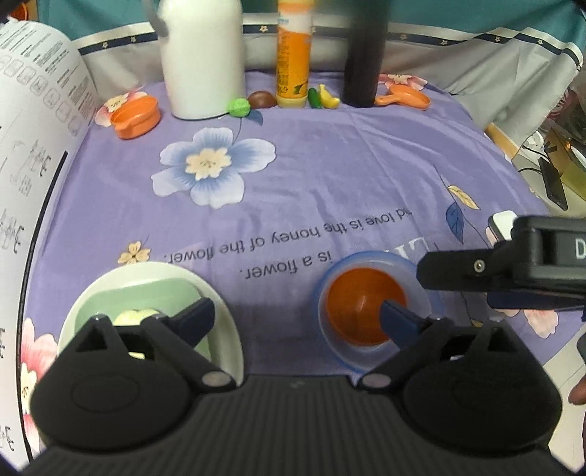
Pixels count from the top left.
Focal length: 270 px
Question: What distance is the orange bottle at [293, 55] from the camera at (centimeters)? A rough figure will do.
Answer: About 35 centimeters.

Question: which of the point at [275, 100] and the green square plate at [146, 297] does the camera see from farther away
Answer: The point at [275, 100].

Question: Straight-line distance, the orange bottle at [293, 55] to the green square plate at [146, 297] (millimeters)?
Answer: About 382 millimeters.

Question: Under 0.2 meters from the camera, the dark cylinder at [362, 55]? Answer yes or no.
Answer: No.

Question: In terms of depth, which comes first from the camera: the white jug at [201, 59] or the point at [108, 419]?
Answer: The point at [108, 419].

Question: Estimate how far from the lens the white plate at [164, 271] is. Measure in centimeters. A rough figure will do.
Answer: About 23 centimeters.

